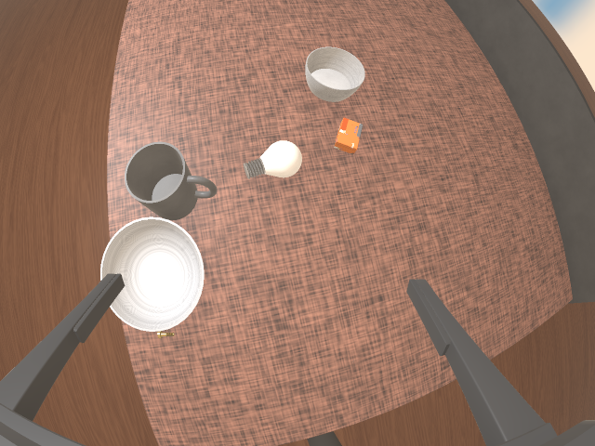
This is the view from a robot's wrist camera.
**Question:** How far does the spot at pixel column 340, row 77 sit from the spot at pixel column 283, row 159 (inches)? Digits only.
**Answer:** 10

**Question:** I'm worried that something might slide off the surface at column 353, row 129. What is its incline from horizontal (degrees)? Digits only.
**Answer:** 0

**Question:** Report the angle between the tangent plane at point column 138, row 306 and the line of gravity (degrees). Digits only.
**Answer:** 46

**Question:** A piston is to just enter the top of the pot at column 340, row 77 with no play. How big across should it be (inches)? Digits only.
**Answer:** 4

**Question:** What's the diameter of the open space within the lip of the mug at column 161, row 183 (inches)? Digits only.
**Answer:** 3

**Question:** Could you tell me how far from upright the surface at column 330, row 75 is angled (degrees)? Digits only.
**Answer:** 90

